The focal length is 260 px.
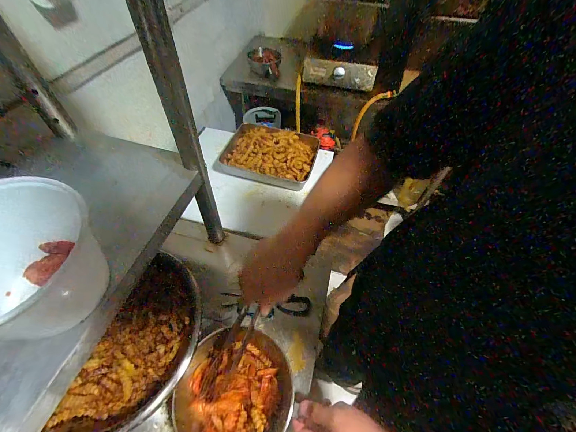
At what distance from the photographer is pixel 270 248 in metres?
0.631

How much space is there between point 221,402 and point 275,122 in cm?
115.5

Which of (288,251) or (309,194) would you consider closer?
(288,251)

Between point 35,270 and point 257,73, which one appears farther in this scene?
point 257,73

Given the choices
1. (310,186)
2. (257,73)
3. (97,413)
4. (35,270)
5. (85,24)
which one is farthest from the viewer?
(257,73)

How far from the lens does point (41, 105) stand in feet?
1.413

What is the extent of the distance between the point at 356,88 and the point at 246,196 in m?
0.711

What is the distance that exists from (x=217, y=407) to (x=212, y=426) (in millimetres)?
25

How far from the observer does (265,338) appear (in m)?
0.484

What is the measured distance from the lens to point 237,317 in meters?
0.538

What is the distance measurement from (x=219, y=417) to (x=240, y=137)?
804mm

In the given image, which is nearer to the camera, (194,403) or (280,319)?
(194,403)

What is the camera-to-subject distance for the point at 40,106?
430mm

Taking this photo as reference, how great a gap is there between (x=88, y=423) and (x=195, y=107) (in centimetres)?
105.3

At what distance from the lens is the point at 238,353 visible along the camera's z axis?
0.470 m

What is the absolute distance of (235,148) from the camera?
0.894 m

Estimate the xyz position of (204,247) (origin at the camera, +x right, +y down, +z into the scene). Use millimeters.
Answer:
(-204, 77, 626)

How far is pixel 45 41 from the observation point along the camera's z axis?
57.5 centimetres

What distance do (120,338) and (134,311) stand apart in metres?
0.046

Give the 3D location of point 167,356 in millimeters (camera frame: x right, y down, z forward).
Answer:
(-214, 247, 451)

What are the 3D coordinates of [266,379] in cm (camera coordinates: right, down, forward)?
(-3.8, 28.3, 44.8)

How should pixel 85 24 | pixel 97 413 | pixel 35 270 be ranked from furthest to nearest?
1. pixel 85 24
2. pixel 97 413
3. pixel 35 270

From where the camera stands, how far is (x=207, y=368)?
0.453 m
